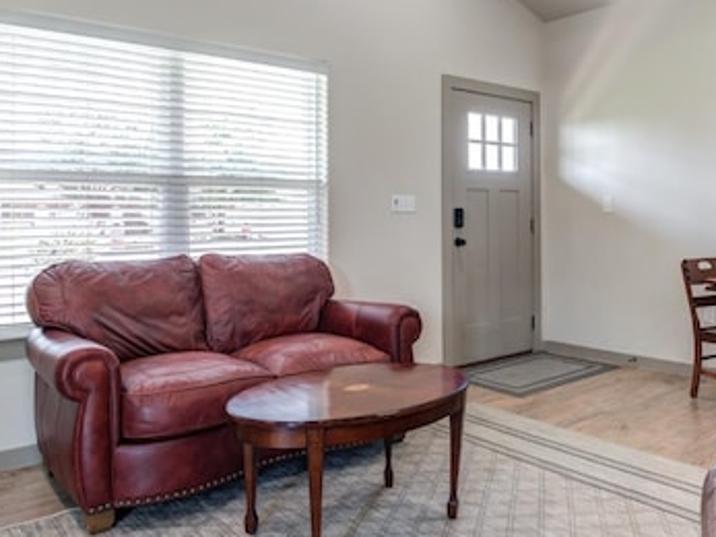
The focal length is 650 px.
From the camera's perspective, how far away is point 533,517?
248 centimetres

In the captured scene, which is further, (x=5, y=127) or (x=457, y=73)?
(x=457, y=73)

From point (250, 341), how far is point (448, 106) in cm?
228

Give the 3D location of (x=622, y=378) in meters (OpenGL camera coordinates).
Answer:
(1.81, -0.75, -4.34)

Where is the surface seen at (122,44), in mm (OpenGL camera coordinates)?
(-1169, 1137, -3372)

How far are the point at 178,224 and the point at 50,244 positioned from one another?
2.00 feet

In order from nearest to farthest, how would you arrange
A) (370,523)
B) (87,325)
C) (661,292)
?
(370,523)
(87,325)
(661,292)

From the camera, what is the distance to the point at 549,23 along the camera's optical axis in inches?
200

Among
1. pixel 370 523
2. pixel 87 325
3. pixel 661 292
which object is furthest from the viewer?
pixel 661 292

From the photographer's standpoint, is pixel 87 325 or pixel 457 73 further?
pixel 457 73

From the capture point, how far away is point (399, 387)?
96.7 inches

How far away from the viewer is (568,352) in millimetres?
5121

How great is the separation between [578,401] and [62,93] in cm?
324

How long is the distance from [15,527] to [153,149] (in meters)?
1.80

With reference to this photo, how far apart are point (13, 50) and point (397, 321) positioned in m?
2.16

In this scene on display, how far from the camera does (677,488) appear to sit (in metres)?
2.62

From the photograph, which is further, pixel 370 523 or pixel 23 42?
pixel 23 42

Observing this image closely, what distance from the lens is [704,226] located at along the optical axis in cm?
418

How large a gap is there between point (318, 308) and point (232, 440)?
3.41ft

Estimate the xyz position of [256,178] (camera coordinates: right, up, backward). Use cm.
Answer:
(-57, 53, -384)

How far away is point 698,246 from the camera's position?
423 centimetres

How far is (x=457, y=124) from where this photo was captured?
183 inches

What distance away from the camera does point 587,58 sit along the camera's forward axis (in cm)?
482
